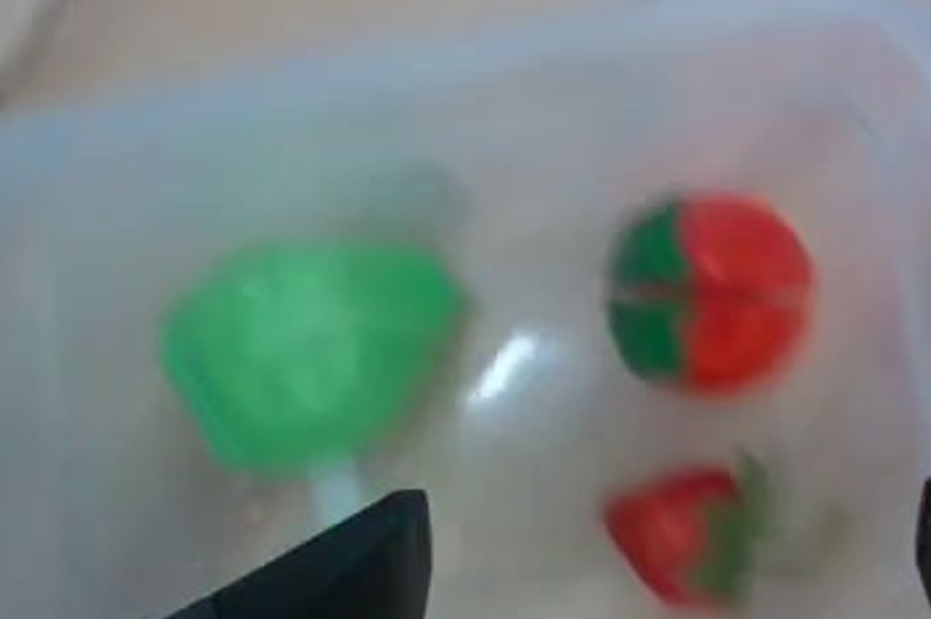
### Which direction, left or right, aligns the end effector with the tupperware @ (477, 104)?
left

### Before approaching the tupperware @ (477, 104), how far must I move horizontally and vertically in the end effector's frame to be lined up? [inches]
left: 1.5 in, up: 1.8 in

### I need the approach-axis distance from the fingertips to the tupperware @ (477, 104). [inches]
about 5.1 in

